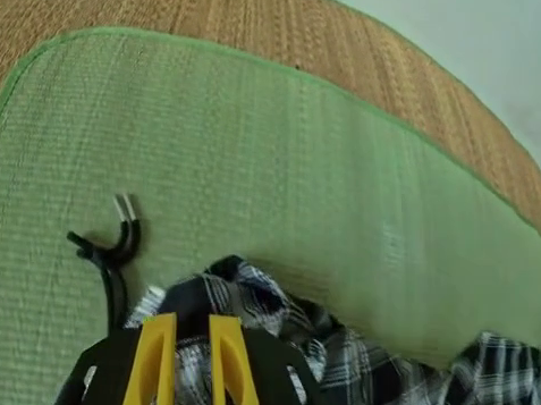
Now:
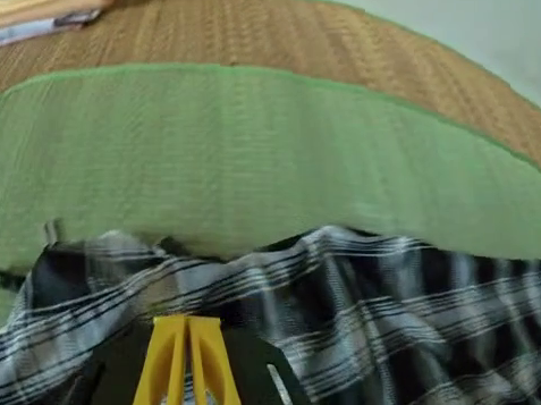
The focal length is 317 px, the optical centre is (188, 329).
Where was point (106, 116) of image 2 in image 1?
[184, 91]
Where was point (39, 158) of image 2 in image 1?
[116, 118]
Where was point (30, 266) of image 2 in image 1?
[114, 237]
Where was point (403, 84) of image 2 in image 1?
[427, 119]
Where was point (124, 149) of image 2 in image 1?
[204, 131]
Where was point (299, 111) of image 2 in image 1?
[349, 131]
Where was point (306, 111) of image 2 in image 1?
[354, 132]
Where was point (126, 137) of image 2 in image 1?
[205, 120]
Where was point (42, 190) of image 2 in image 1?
[122, 154]
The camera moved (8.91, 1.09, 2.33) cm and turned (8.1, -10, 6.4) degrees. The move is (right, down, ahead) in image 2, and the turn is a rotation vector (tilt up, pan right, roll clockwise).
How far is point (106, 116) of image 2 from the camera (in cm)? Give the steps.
Same point in image 1: (184, 91)
Lens distortion: too large to triangulate
Depth by eye ~ 23.2 cm
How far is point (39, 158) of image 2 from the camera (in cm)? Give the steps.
Same point in image 1: (116, 118)
Lens distortion: too large to triangulate
Depth by eye ~ 22.2 cm
